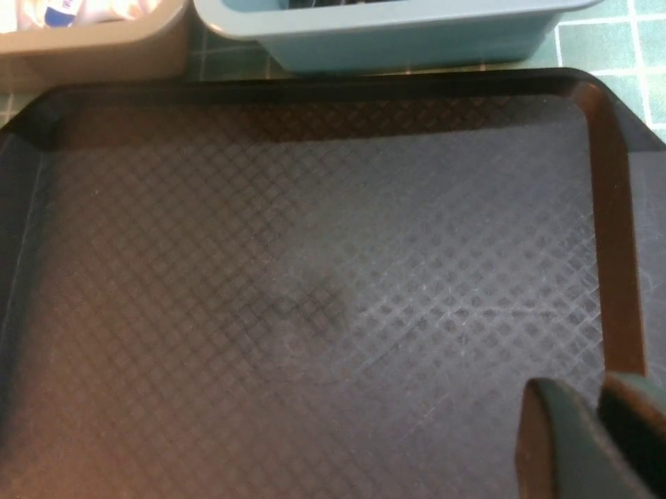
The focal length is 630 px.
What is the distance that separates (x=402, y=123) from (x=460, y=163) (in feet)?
0.154

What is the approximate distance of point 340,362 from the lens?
1.176ft

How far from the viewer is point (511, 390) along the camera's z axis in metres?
0.339

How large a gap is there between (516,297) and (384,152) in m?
0.123

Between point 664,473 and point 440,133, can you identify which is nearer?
point 664,473

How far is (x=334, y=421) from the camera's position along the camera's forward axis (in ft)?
1.143

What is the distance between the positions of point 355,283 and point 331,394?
66 millimetres

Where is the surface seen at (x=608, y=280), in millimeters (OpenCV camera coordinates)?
(153, 17, 346)

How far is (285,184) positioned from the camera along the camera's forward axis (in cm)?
40.2

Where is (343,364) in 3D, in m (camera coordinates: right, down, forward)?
(0.006, 0.066, 0.358)

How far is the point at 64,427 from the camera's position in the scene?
0.366m

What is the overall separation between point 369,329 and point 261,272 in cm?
7.6

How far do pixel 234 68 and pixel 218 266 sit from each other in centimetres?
14.6

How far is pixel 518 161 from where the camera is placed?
383mm

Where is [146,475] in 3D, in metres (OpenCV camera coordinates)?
(-0.102, 0.125, 0.350)

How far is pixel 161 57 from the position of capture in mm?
406

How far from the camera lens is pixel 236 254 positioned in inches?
15.38

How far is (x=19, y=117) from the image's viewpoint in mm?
440

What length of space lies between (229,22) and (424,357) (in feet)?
0.692

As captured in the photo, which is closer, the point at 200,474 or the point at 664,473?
the point at 664,473
